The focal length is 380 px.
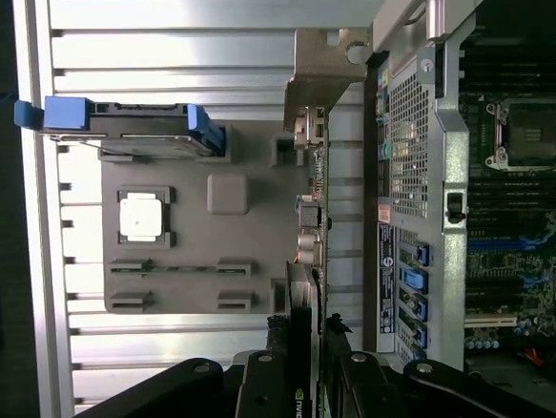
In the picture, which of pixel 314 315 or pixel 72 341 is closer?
pixel 314 315

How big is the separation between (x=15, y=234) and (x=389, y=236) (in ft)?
4.833

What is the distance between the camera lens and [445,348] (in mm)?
246

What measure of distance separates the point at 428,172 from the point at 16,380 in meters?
1.720

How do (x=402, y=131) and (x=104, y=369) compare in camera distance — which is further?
(x=104, y=369)

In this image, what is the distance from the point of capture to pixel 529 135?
0.385 metres

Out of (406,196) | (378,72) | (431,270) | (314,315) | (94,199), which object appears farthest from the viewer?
(94,199)

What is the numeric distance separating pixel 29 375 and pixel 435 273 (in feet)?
5.456

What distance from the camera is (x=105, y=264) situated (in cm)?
40.5

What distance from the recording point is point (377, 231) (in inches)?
15.49

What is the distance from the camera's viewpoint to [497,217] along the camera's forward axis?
1.281 ft

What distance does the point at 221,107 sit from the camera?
403mm

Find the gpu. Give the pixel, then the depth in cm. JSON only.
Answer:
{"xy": [300, 358], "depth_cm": 13.5}

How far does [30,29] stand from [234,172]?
0.261m

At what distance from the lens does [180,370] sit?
9.8 centimetres

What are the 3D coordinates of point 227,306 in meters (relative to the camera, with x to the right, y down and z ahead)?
(-0.052, 0.101, 0.389)

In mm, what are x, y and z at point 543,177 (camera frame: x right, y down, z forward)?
(282, -34, 388)

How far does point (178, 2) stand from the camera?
39.7cm
